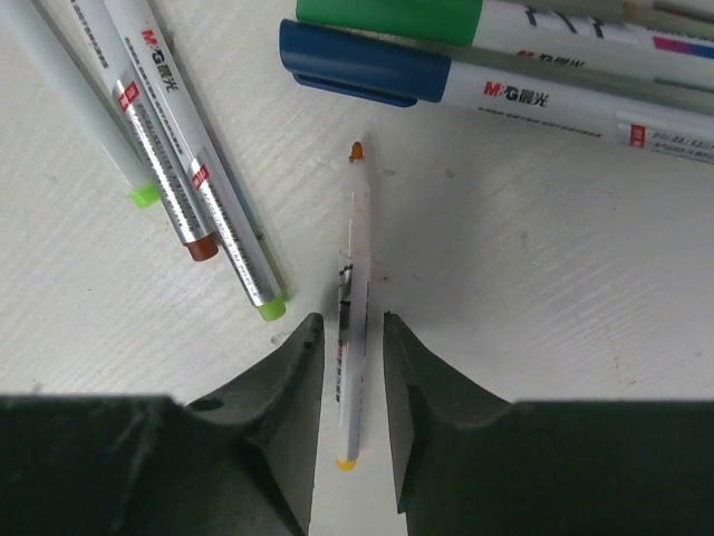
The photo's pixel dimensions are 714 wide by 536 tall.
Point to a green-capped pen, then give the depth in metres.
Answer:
(502, 20), 0.096 metres

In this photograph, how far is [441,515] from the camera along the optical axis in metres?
0.065

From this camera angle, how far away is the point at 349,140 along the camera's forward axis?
12.3cm

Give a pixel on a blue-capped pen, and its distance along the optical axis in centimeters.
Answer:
(368, 63), 10.3 centimeters

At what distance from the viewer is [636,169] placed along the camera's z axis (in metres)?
0.115

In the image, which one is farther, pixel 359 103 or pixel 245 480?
pixel 359 103

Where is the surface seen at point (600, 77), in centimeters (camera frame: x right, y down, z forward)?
(5.7, -4.6, 10.2)

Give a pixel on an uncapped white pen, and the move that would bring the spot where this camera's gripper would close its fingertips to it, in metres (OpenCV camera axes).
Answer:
[354, 280], offset (0.000, -0.015, -0.011)

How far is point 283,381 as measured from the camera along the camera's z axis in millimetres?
87

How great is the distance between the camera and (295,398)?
8.1 cm

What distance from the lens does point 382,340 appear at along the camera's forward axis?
0.155m

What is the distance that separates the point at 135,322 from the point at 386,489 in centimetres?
13.0

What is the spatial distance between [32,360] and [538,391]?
0.694 feet

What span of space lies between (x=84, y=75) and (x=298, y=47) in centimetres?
6.8

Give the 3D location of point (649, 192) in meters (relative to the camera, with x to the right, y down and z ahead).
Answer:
(0.079, -0.021, 0.117)

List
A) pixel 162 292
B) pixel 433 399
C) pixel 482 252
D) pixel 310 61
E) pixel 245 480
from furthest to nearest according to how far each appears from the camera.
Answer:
pixel 162 292
pixel 482 252
pixel 310 61
pixel 433 399
pixel 245 480

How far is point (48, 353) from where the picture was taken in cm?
18.6

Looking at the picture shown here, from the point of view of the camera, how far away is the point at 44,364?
0.190 meters

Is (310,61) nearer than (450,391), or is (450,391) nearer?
(450,391)
